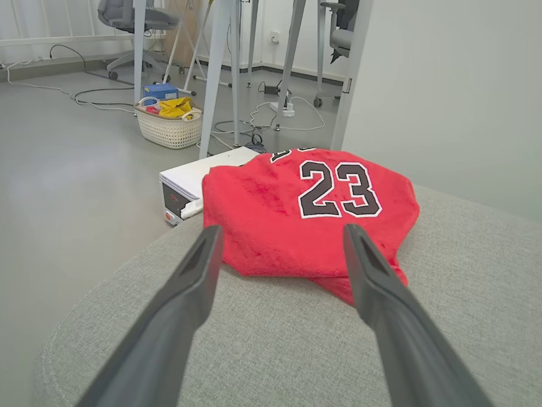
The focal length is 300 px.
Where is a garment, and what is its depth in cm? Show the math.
Pixel: (283, 201)
Edges: (202, 189), (401, 241)
Size in pixels = √((401 - 202)² + (241 - 189)²) = 206 px
Actual size ≈ 20.0 cm
Depth = focal length × actual size / size in pixels = 300 × 20.0 / 206 = 29.1 cm
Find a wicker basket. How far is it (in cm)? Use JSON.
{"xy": [175, 132], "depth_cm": 131.2}
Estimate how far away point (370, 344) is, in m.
0.237
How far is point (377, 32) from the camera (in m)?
0.623
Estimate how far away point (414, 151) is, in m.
0.689
